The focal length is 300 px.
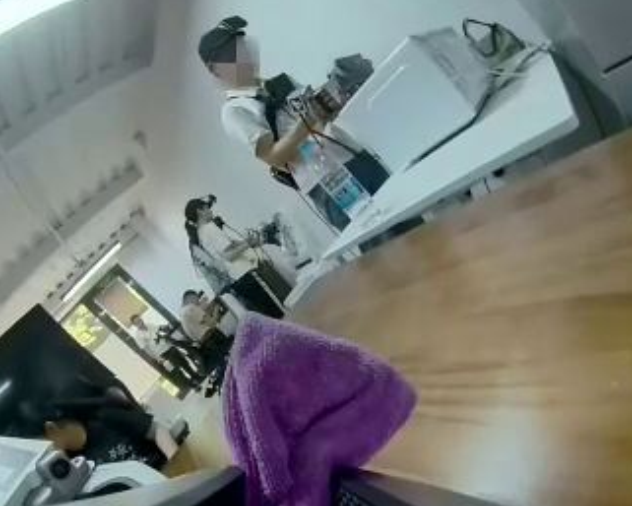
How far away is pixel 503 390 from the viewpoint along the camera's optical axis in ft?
0.50

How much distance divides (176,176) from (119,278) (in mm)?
1980

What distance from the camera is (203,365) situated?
3.15m

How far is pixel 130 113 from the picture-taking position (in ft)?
9.75

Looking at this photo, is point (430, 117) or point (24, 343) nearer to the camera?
point (430, 117)

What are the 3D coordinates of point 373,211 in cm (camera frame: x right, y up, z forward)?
(12.5, 9.3, 66.8)

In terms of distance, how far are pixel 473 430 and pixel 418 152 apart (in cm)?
86.5

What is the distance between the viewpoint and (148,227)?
4521 mm

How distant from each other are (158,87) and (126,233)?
2592mm

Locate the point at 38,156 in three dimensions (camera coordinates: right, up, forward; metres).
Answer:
(-2.517, 1.064, 2.175)

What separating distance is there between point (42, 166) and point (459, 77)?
3.41m

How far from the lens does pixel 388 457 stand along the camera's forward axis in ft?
0.55

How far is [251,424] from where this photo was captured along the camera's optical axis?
85mm

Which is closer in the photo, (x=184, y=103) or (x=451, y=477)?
(x=451, y=477)

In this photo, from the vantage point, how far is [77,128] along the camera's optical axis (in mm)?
2429

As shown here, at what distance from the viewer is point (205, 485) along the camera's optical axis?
6.4 centimetres

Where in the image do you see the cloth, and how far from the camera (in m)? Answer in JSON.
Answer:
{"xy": [292, 503], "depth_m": 0.075}

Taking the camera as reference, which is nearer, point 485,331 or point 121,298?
point 485,331
